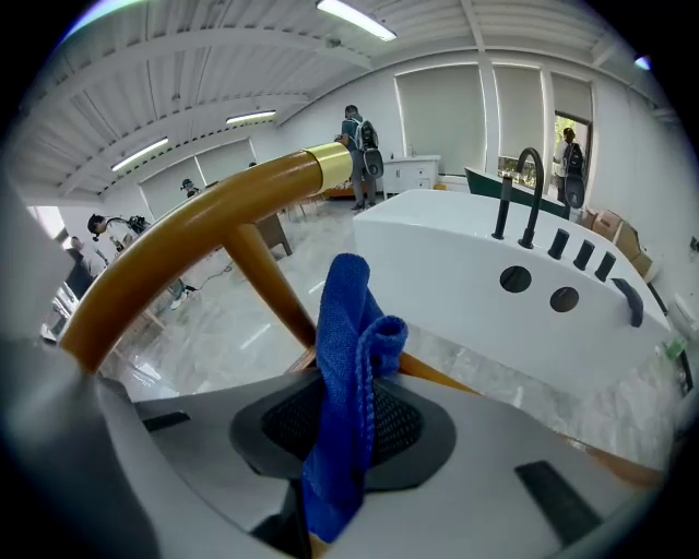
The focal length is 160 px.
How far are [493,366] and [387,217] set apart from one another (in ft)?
2.824

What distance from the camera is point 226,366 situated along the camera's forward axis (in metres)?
0.884

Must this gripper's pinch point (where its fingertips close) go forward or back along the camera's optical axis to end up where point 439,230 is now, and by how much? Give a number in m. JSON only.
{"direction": "forward", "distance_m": 0.394}

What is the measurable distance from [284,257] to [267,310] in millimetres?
852

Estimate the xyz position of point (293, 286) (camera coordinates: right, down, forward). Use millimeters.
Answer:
(-458, -21, 1387)

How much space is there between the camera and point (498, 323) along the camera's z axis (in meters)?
0.517

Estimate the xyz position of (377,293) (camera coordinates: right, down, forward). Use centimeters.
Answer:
(17.4, 2.4, 92.0)

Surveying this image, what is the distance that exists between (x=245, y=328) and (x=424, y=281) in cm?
123.1

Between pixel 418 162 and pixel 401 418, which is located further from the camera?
pixel 418 162

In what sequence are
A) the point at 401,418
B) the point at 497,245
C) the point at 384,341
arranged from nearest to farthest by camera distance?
the point at 401,418, the point at 384,341, the point at 497,245

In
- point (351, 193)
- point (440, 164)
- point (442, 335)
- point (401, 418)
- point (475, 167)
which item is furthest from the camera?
point (351, 193)

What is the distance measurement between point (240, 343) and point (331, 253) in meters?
1.167

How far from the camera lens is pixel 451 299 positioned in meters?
0.617

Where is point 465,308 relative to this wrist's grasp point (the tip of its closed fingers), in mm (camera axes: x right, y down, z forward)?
(497, 27, 485)

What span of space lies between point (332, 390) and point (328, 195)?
14.071ft

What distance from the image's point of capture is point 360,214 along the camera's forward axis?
740 mm

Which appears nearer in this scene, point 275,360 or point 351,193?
point 275,360

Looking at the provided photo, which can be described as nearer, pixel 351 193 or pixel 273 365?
pixel 273 365

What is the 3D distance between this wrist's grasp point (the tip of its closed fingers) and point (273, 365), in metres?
0.944

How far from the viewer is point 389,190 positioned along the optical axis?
2858 millimetres

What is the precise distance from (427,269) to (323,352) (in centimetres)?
63.6

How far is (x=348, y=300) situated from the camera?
0.100 meters

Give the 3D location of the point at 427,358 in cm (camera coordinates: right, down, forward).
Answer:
(39.4, 33.9, 72.4)

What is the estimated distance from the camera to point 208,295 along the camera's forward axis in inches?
63.81

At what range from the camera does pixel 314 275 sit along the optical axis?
4.772ft

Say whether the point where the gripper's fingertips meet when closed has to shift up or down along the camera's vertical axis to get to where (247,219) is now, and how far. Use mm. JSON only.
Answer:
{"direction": "up", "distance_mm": 87}

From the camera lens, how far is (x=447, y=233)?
0.487 meters
